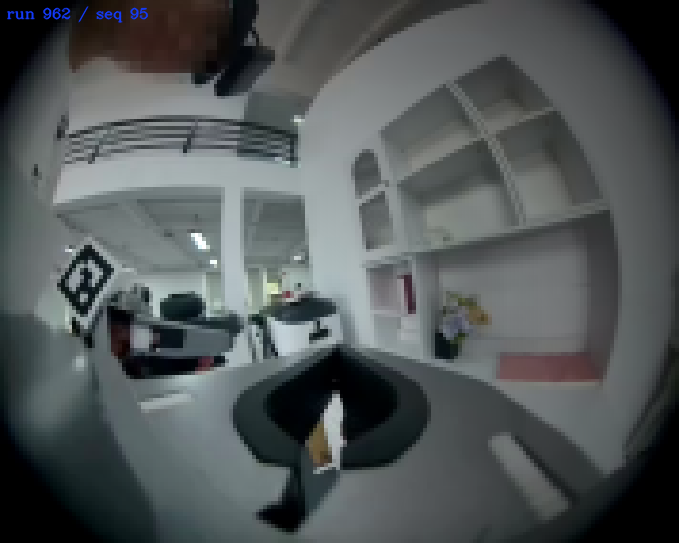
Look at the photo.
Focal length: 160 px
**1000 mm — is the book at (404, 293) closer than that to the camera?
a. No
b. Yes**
b.

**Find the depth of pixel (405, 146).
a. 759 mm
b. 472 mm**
a.

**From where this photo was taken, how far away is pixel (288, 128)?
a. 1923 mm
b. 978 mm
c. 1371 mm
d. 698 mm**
a.

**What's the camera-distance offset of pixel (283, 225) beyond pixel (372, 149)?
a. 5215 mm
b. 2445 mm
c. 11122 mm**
b.

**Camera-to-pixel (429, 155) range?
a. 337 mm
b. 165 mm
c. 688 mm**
c.

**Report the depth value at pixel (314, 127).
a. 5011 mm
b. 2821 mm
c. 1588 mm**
c.

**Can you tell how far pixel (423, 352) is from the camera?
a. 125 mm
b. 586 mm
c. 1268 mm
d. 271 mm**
b.

